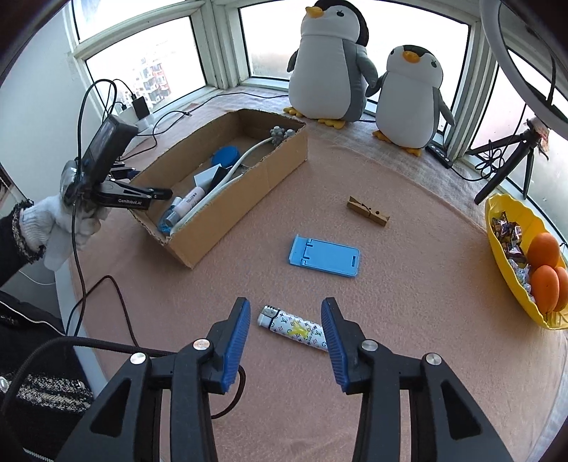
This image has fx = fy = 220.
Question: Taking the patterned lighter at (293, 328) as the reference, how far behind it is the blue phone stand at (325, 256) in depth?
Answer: 4.5 centimetres.

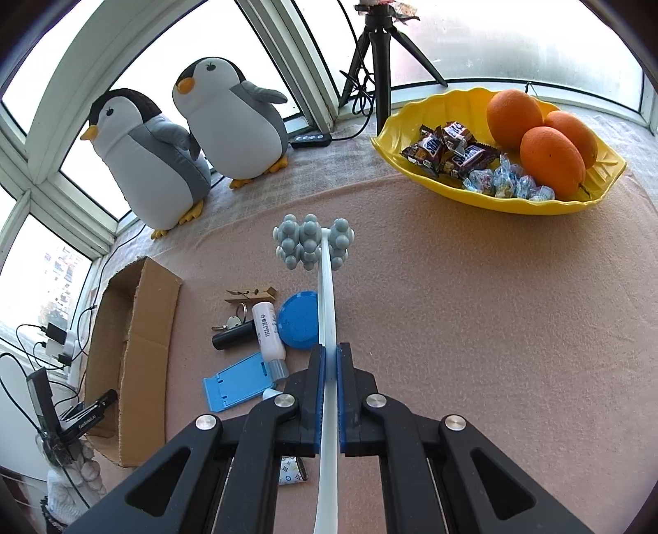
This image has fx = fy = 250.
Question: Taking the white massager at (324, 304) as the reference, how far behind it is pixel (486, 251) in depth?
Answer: 5.1 centimetres.

